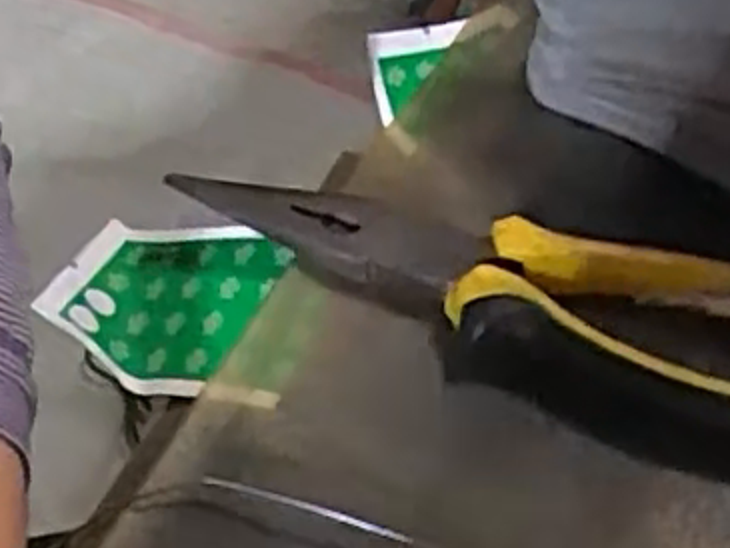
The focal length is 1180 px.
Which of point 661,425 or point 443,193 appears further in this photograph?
point 443,193

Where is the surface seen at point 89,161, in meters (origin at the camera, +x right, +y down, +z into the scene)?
(-0.303, -0.124, 1.290)

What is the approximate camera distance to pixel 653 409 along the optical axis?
0.961ft

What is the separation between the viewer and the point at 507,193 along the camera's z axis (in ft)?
1.09

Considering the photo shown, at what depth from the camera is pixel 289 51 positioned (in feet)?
4.36

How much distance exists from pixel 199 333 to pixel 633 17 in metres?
0.14

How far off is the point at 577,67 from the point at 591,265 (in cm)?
6.6

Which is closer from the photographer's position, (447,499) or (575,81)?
(447,499)

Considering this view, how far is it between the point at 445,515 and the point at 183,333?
0.09m

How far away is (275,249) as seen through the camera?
335 millimetres

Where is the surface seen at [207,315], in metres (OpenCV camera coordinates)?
(-0.044, 0.011, 0.329)

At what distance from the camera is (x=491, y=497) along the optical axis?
291 mm

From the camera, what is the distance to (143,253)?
358 mm

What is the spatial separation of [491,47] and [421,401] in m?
0.13

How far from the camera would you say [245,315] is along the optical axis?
32.5 centimetres

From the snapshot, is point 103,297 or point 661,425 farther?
point 103,297

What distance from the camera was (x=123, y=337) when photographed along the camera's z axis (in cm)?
33.0

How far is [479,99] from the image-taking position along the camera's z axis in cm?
36.7

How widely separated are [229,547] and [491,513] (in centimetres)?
6.4

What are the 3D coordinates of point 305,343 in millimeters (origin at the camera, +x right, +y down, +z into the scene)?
(-16, 19, 319)
